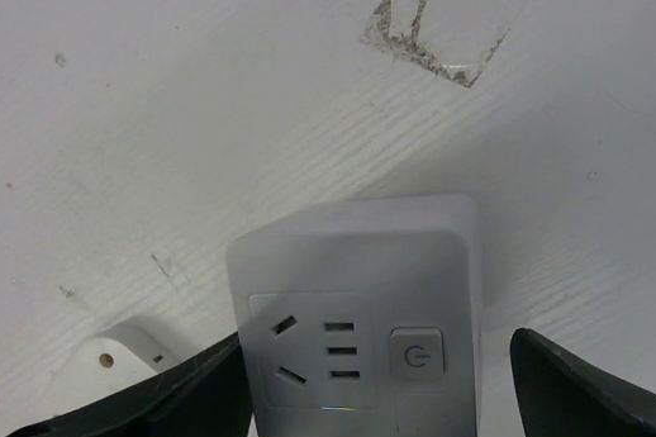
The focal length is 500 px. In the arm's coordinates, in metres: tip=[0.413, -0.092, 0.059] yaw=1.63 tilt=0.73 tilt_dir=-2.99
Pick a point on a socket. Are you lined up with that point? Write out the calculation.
Socket: pixel (355, 324)
Where the gripper would land, going straight down: (385, 341)
Gap right in the image ≈ -0.004 m
Gap up in the image ≈ 0.012 m
Image right, in the arm's axes = (cos(yaw), sin(yaw)) = (cos(1.63), sin(1.63)) = (-0.059, 0.998)
Image up, in the arm's axes = (-sin(yaw), cos(yaw)) = (-0.998, -0.059)
Move = gap right × image right + gap up × image up = -0.004 × (-0.059, 0.998) + 0.012 × (-0.998, -0.059) = (-0.012, -0.005) m
New position = tip + move = (0.413, -0.092) + (-0.012, -0.005) = (0.401, -0.097) m
Distance to move = √((-0.012)² + (-0.005)²) = 0.013 m
Lined up (within 0.02 m)? 0.013 < 0.02, so yes
